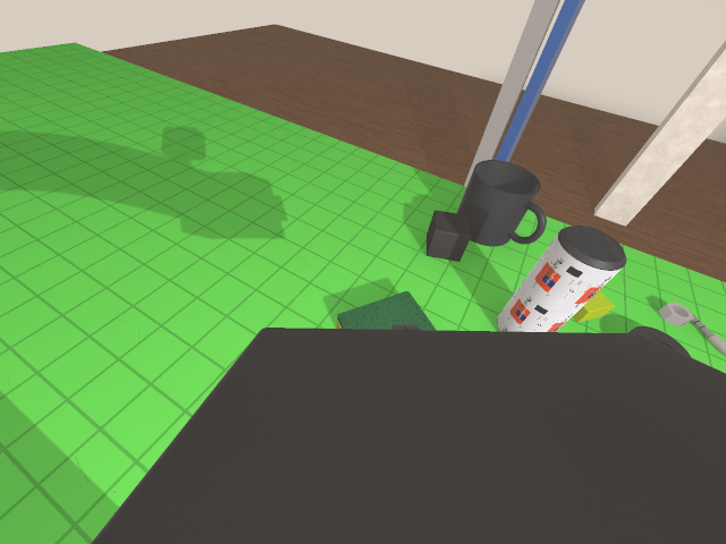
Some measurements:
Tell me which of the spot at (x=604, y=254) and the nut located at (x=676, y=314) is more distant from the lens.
the nut located at (x=676, y=314)
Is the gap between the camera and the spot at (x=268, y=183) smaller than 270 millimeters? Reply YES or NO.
NO
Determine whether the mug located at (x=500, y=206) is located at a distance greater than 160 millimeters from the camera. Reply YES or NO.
YES
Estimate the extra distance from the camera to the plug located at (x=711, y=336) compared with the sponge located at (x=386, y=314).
51 millimeters
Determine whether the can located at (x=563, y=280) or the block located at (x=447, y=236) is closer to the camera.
the can
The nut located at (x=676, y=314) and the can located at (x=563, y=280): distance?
243 millimeters
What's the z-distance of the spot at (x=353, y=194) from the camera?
505 millimeters
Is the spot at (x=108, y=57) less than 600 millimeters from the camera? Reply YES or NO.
NO
